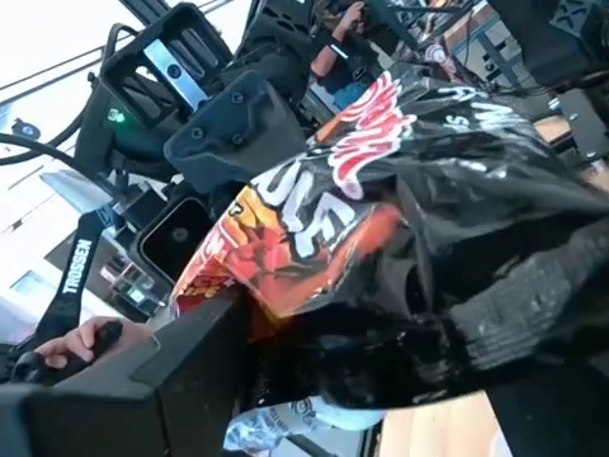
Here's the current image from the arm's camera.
further back: the point at x=264, y=154 or the point at x=173, y=340: the point at x=264, y=154
further back: the point at x=311, y=277 or the point at x=155, y=384: the point at x=311, y=277
the point at x=175, y=328 camera depth: 3 in
camera depth of the point at x=409, y=315: 3 in
